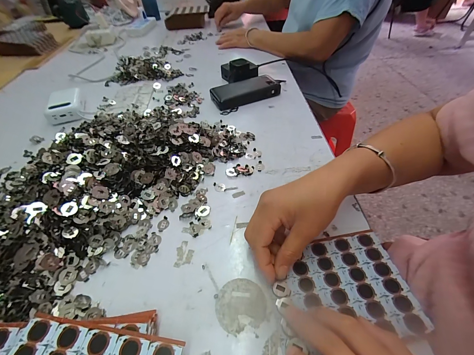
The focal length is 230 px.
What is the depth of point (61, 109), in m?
0.510
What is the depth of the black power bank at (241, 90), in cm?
55.5
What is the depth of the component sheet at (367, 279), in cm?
25.9
